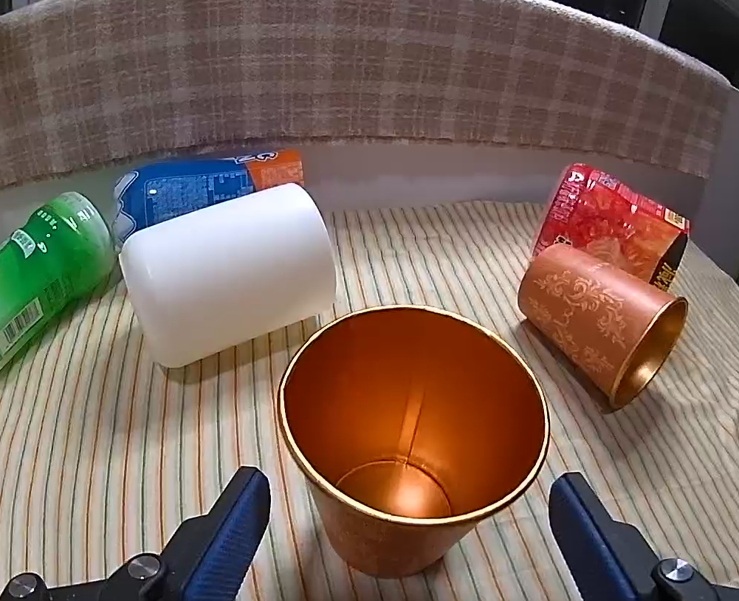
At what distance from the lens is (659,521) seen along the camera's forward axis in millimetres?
171

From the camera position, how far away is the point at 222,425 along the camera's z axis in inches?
7.90

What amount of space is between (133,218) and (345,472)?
0.644ft

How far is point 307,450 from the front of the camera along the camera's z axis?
13.2 cm

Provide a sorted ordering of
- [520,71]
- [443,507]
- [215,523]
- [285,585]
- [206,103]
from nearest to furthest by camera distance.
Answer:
1. [215,523]
2. [285,585]
3. [443,507]
4. [206,103]
5. [520,71]

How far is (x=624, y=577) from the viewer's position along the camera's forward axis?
62mm

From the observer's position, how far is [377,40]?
0.920 ft

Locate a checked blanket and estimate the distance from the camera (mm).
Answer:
[271,60], 272 mm

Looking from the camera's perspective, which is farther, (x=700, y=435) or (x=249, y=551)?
(x=700, y=435)

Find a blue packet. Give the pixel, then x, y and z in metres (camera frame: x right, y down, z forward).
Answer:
(204, 187), at (-0.102, -0.072, 0.263)

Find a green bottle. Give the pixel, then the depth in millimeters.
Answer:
(21, 280), 201 millimeters

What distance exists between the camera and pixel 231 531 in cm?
8.5

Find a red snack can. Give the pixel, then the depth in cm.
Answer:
(613,224), 26.1 cm

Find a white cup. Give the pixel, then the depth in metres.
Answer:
[227, 272], 0.197 metres

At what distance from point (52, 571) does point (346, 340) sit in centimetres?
16.2

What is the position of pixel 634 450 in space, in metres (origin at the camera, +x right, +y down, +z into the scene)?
(0.142, 0.077, 0.204)

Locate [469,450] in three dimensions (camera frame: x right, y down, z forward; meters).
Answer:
(0.036, 0.053, 0.153)

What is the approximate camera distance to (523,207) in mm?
393

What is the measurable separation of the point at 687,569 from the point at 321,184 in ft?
1.098

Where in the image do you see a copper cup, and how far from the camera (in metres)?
(411, 453), 0.178 metres

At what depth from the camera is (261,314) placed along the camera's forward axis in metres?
0.215

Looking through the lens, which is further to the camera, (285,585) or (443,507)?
(443,507)

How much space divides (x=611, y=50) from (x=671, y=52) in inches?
3.52
